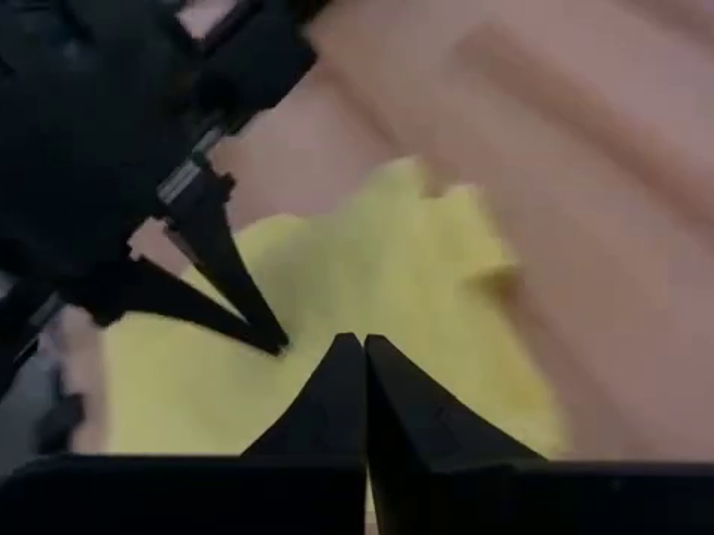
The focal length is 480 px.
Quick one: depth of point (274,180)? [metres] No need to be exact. 0.35
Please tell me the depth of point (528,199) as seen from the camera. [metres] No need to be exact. 0.26
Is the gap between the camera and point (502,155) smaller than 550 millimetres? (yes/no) Yes.
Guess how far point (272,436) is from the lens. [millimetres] 62
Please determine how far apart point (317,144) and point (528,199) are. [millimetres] 154
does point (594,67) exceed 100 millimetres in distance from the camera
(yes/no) Yes.
